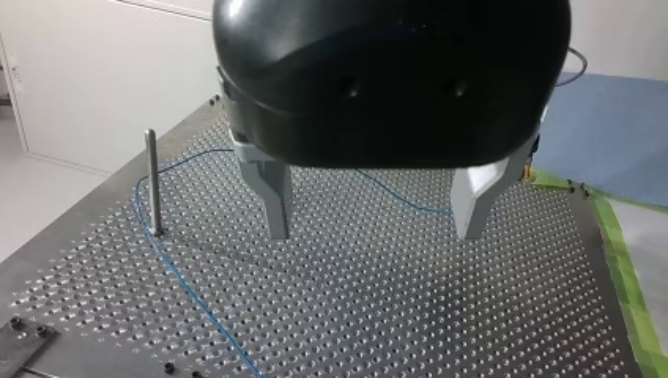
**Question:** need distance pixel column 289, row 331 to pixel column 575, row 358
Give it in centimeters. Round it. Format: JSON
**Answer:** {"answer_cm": 36}

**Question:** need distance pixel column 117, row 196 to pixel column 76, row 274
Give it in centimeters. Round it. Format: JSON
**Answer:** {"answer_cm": 17}

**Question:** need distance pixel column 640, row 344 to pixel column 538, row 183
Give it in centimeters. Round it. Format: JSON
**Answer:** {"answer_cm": 40}

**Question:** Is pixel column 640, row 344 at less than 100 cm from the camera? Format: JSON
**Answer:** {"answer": true}

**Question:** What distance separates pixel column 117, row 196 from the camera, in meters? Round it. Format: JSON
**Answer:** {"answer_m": 0.72}

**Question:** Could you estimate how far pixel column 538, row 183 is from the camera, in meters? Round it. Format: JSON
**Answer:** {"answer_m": 0.97}

